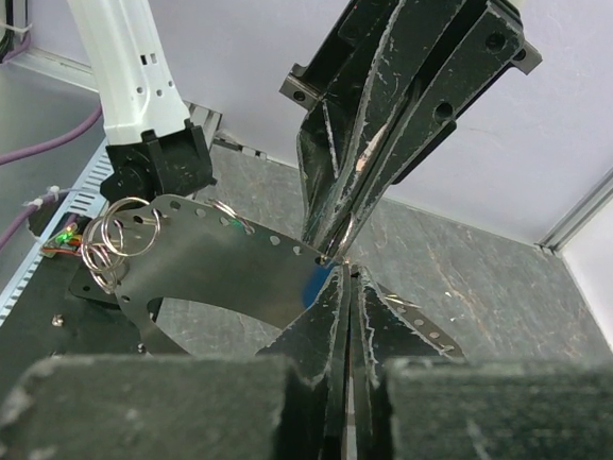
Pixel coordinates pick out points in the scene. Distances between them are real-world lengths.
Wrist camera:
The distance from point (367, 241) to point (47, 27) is 54.8 cm.
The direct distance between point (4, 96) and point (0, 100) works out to 1.2 cm.
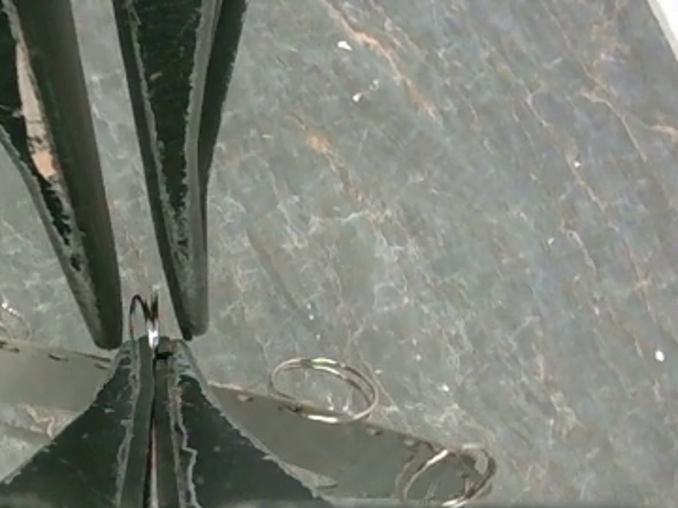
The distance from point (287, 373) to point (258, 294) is 5.5 cm.
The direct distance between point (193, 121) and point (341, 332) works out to 42.8 cm.
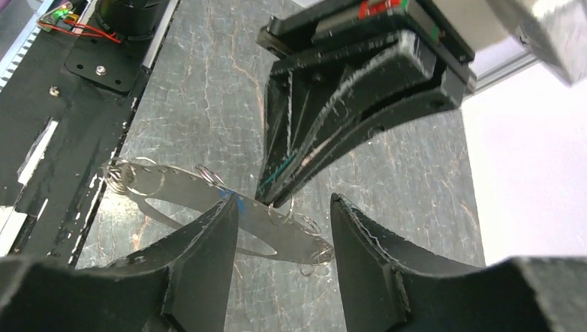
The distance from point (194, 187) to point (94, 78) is 26.3 cm.
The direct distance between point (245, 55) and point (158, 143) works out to 20.8 cm.
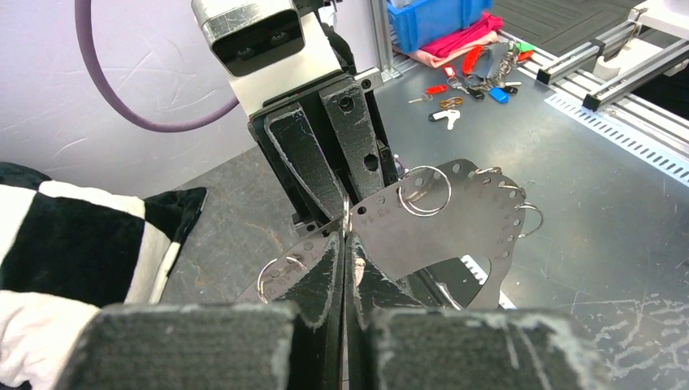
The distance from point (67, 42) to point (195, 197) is 32.2 cm.
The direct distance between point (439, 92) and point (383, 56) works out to 16.9 cm.
